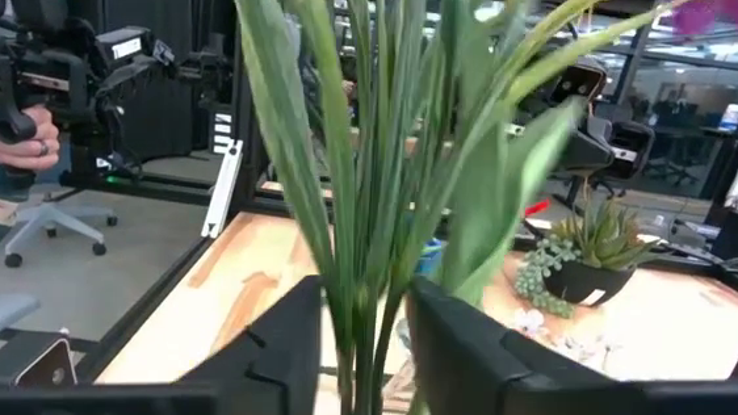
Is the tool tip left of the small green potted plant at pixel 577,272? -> Yes
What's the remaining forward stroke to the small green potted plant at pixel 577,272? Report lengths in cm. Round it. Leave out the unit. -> 33
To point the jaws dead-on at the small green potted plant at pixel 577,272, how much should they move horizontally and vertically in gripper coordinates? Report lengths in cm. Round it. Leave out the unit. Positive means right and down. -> 25, 16
